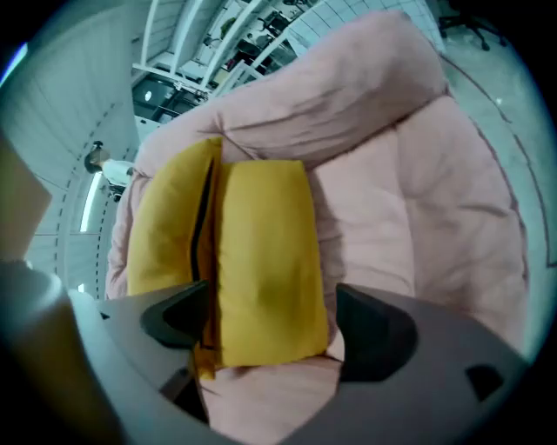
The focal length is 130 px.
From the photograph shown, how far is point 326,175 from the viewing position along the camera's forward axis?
247mm

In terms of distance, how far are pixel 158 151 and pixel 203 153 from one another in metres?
0.228

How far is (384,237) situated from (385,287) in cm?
7.9

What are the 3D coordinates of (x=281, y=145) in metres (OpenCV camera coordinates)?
(0.017, -0.145, 0.227)

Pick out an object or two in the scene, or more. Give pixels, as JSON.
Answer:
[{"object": "narrower cushion", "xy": [265, 253]}, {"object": "wider cushion", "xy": [166, 235]}]

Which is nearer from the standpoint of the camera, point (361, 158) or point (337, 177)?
point (361, 158)

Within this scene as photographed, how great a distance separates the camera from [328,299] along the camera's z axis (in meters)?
0.215

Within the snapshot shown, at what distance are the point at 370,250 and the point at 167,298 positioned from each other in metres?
0.260

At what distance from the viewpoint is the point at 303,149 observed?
8.80 inches

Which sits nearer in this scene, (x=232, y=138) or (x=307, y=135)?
(x=307, y=135)

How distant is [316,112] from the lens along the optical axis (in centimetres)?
16.0

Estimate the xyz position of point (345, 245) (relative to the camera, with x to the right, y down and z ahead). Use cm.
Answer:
(13.3, 4.2, 21.8)

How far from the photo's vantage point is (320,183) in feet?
0.842

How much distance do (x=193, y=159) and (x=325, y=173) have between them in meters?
0.239

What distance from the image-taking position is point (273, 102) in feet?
0.574

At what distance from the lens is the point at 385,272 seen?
161mm

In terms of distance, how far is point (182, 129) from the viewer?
236 millimetres
